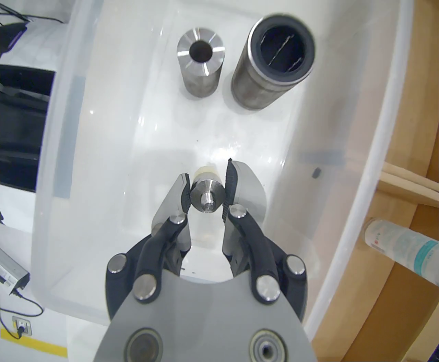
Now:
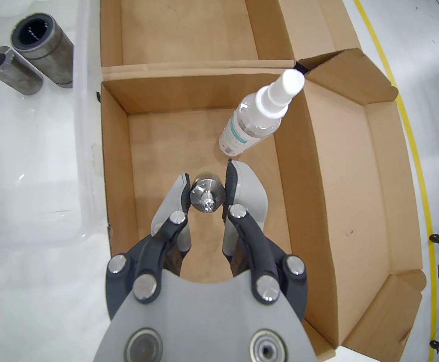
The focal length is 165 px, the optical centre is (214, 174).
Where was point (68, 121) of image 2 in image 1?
[233, 151]
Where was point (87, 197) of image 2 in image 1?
[312, 320]
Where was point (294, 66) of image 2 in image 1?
out of view
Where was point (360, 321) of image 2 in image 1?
out of view
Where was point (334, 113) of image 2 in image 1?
out of view
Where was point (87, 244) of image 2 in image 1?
[208, 277]
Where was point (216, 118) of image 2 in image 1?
[374, 202]
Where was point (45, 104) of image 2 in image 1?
[213, 119]
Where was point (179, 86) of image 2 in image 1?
[390, 187]
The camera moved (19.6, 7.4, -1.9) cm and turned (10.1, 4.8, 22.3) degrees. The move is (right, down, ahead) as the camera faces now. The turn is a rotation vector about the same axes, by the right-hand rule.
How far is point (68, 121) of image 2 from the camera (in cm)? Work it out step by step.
In image 1: (233, 151)
Lens distortion: too large to triangulate
Estimated depth ≈ 21.1 cm
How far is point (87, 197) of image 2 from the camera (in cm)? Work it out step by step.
In image 1: (312, 320)
Lens distortion: too large to triangulate
Estimated depth ≈ 11.9 cm
